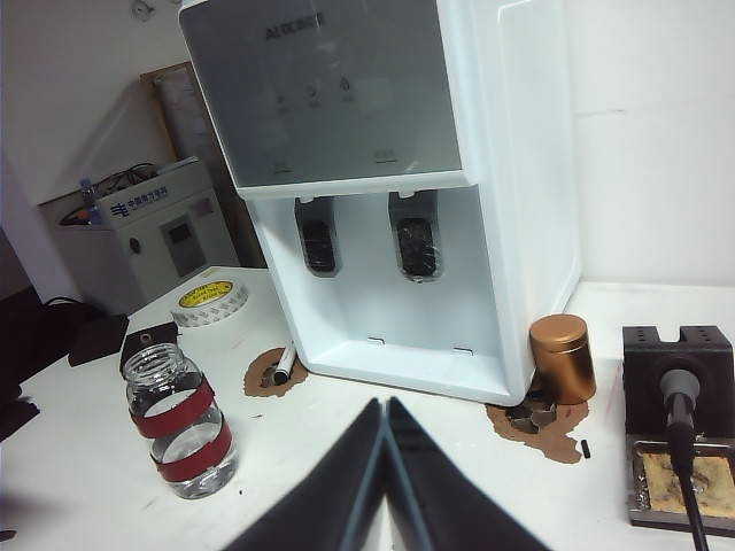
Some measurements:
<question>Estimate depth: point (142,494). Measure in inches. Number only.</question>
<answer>19.3</answer>
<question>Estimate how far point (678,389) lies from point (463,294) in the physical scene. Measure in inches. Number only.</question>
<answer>7.6</answer>
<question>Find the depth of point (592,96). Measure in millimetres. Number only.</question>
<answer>537</answer>
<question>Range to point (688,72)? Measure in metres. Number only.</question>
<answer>0.491</answer>
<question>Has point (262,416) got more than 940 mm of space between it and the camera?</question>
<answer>no</answer>
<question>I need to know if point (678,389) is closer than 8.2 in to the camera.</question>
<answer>no</answer>
